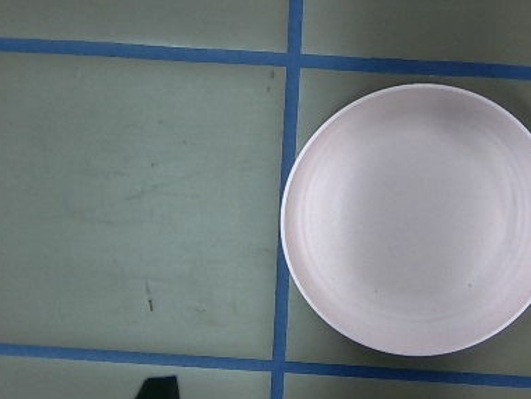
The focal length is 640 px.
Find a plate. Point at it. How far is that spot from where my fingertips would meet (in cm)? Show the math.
Where the fingertips would meet: pixel (371, 388), depth ≈ 16.0 cm
Plate: pixel (421, 212), depth ≈ 48.0 cm
Forward = object depth - fingertip depth = 48.0 - 16.0 = 32.0 cm
Right of the fingertips ≈ 6.1 cm
Down from the fingertips ≈ -1.6 cm
Distance = sqrt(forward^2 + right^2 + down^2) = sqrt(32.0^2 + 6.1^2 + (-1.6)^2) = 32.6 cm
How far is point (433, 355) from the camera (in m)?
0.476
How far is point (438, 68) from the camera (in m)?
0.466
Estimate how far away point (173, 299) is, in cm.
50.1
